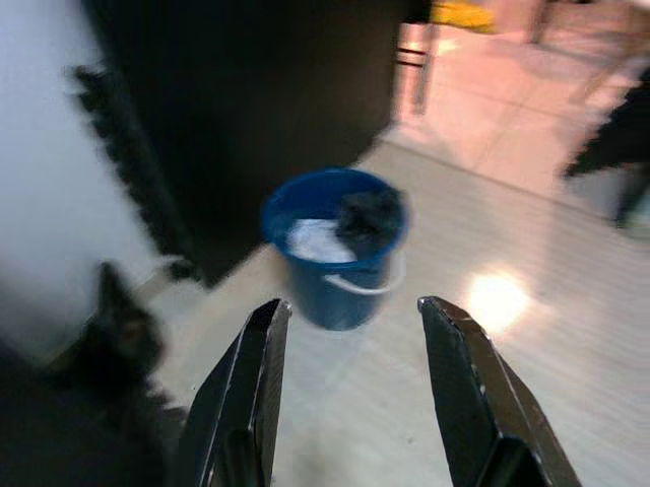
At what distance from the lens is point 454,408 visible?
83 mm

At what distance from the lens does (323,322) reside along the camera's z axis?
92.2 cm

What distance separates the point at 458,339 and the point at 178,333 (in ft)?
3.054

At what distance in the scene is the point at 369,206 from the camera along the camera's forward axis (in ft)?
2.899

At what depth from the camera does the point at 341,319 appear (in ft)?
2.965

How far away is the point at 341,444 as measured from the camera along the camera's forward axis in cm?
79.6

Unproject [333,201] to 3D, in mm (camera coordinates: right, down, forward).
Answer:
(17, -93, 936)

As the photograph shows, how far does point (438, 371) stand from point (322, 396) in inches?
31.80

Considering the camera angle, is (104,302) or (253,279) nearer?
(104,302)

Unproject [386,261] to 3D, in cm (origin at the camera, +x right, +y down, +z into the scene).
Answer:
(11.7, 3.6, 80.0)

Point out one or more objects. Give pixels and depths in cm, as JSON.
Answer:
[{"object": "bucket", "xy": [335, 244], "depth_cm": 90.0}]

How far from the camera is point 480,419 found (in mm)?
72

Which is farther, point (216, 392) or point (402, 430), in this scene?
point (402, 430)

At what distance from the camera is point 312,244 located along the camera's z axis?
0.892m

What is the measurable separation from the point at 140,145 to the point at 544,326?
908mm

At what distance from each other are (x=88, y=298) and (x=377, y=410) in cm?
63.0

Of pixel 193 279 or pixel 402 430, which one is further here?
pixel 193 279

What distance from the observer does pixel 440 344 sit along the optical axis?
0.094 m
